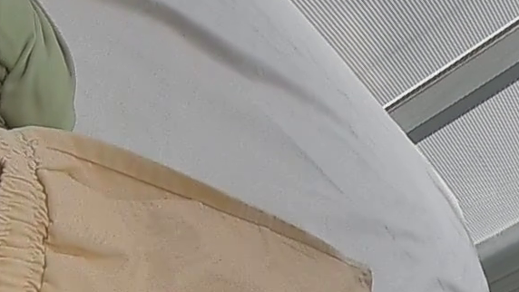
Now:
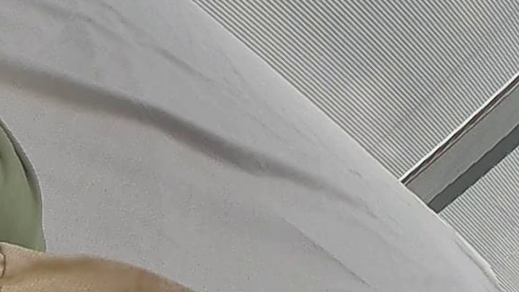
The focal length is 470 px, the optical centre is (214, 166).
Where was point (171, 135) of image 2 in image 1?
[180, 34]
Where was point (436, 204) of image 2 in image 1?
[415, 135]
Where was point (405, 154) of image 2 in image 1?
[390, 84]
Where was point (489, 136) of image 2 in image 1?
[475, 77]
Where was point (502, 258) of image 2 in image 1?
[469, 197]
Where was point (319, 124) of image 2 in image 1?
[314, 43]
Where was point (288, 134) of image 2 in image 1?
[284, 47]
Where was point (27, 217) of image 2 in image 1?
[64, 89]
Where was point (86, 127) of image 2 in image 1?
[107, 18]
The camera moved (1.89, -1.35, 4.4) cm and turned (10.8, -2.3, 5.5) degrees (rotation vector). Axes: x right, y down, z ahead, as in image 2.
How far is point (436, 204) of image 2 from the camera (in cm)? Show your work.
Match in image 1: (415, 135)
Lens distortion: too large to triangulate
Depth by eye ≈ 140.1 cm
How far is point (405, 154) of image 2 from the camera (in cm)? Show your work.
Match in image 1: (390, 84)
Lens distortion: too large to triangulate
Depth by eye ≈ 145.4 cm
